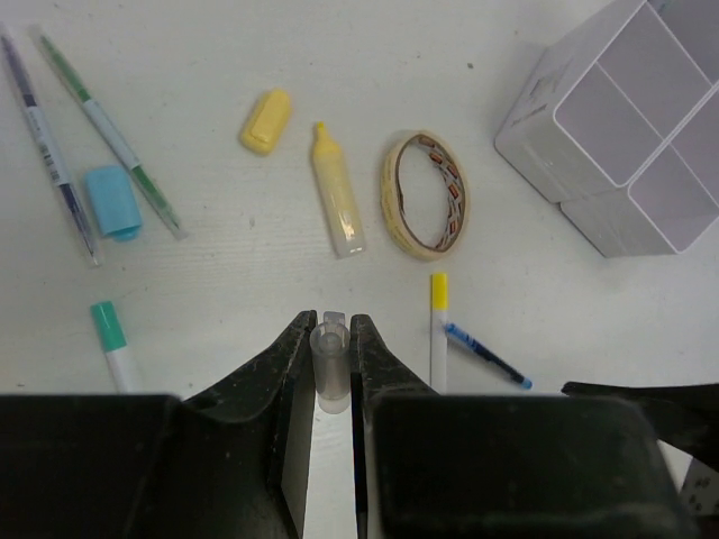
which nearer the thin blue pen at [453, 330] or the small light-blue block: small light-blue block
distance the small light-blue block at [108, 185] to the thin green-marked pen at [69, 75] (cm): 7.6
est. length of the small light-blue block (cm): 4.6
